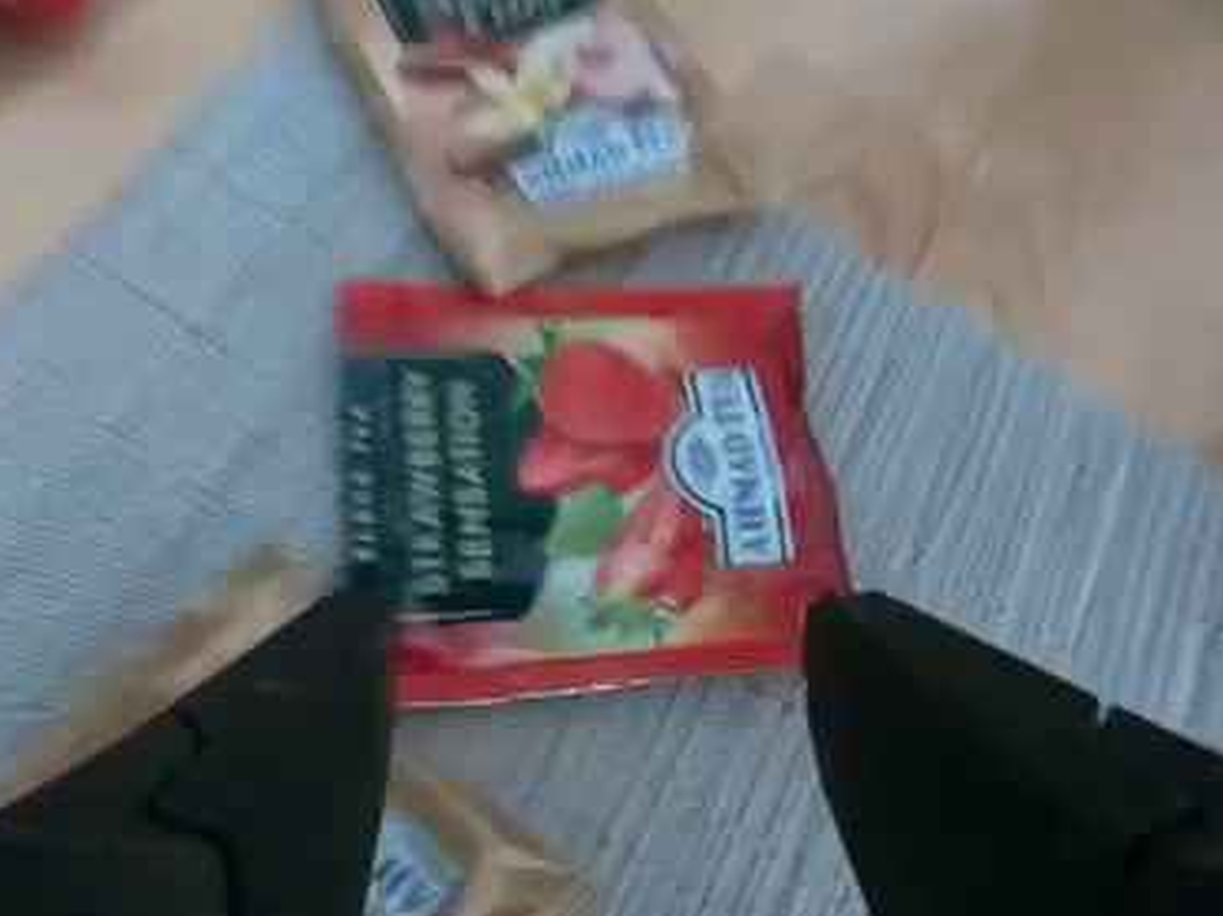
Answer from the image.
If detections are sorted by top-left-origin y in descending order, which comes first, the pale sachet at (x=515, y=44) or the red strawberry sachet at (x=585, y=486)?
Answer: The red strawberry sachet.
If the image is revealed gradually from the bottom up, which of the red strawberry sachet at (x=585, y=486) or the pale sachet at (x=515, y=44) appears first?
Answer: The red strawberry sachet.
